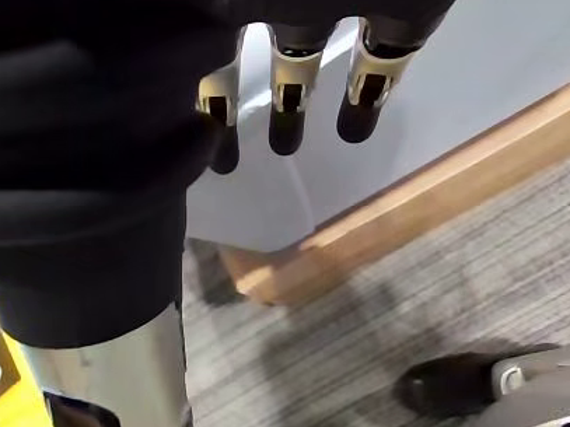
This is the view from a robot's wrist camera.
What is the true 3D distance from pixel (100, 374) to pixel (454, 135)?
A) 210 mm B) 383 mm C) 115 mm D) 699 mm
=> B
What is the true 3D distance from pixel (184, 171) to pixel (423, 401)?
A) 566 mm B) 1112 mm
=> A
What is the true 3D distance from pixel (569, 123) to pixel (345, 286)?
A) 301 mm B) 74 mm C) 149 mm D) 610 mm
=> A
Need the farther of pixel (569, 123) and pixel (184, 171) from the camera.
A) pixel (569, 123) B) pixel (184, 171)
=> A
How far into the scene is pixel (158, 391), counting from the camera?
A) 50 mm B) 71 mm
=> B
